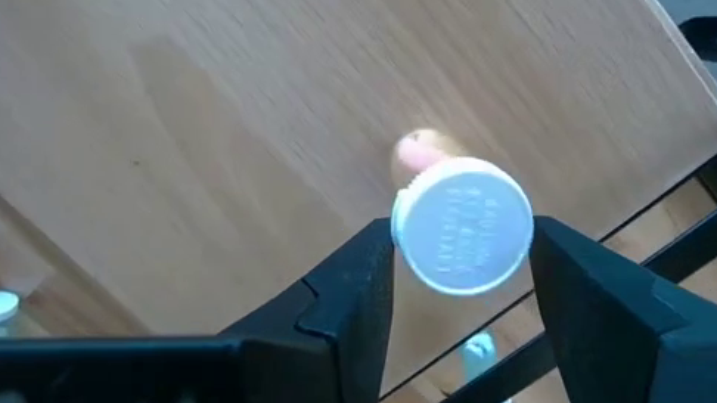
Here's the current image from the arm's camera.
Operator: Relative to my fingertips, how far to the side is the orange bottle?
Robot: Left 0.004 m.
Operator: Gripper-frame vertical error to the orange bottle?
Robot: Up 0.009 m.
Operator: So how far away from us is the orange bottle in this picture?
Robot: Roughly 0.095 m.
